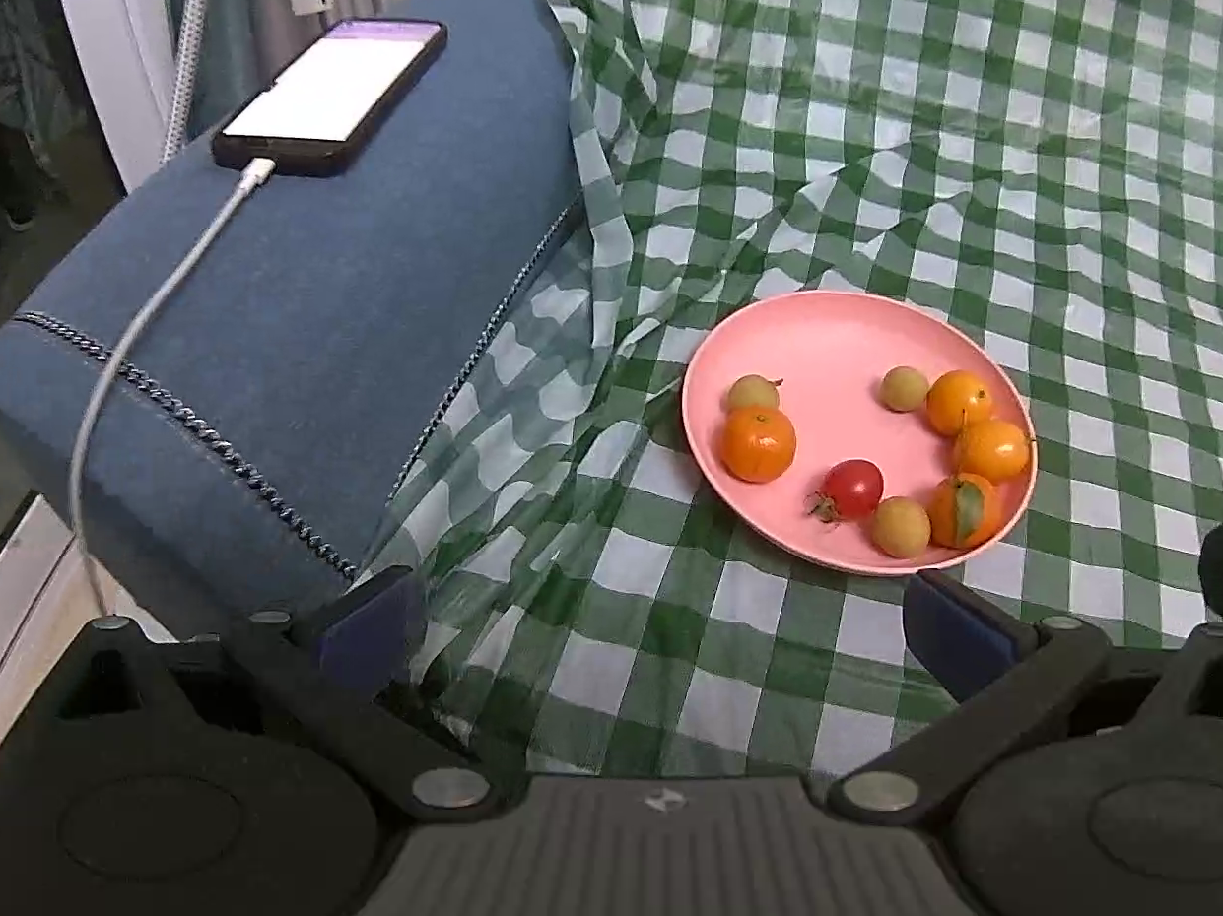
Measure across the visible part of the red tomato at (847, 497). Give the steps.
Physical span ≈ 3.4 cm
Endpoints: (835, 521), (866, 461)
Apparent span = √((866 − 835)² + (521 − 461)²) = 68 px
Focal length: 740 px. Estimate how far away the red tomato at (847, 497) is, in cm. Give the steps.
Depth = focal length × physical span / apparent span = 740 × 3.4 / 68 = 37.0 cm
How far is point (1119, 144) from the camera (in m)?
0.564
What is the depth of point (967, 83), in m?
0.592
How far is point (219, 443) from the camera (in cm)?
22.3
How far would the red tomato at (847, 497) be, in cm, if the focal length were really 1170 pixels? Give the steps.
Depth = focal length × physical span / apparent span = 1170 × 3.4 / 68 = 58.5 cm
